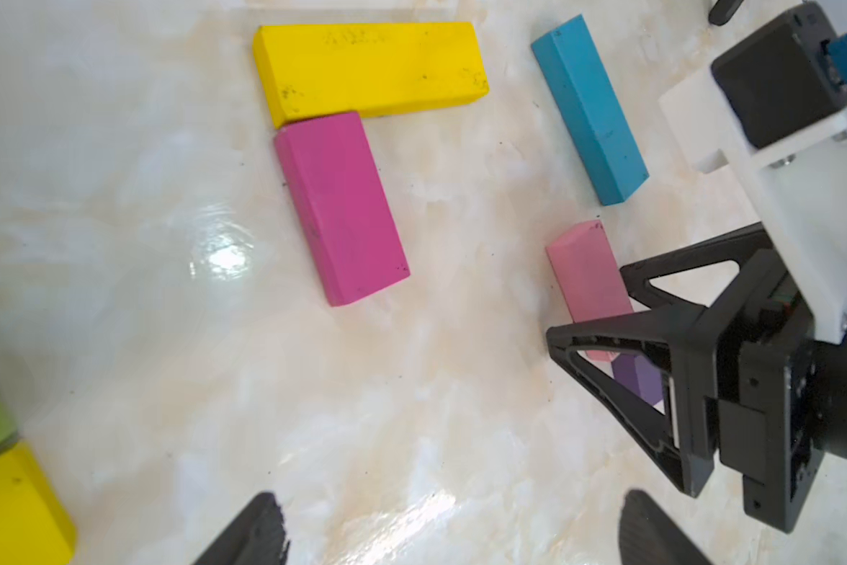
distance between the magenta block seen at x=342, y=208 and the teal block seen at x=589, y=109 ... 14 centimetres
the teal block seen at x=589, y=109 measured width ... 3 centimetres
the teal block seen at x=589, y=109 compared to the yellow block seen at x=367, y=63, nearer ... the yellow block
